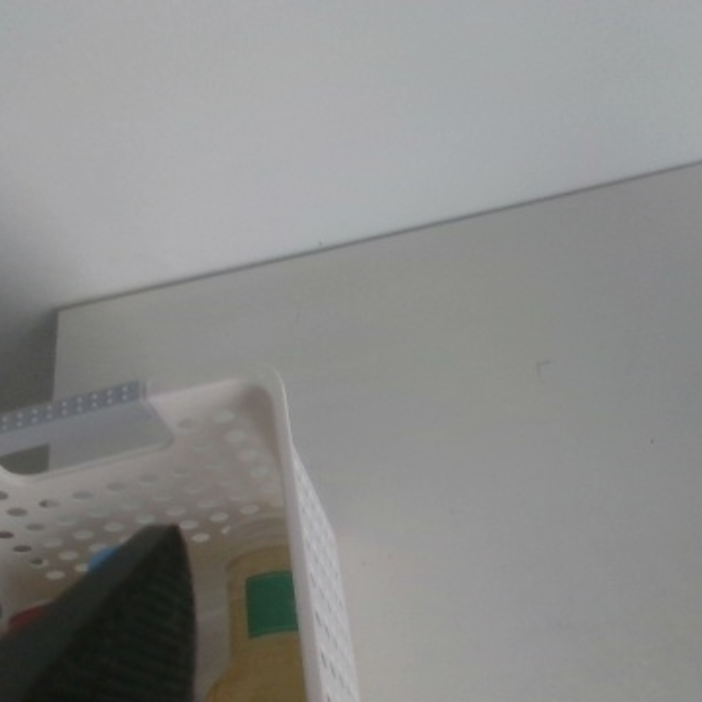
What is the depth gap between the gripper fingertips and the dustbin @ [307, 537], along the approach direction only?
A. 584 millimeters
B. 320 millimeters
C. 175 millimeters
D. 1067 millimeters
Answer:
C
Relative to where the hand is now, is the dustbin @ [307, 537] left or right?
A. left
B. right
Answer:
A
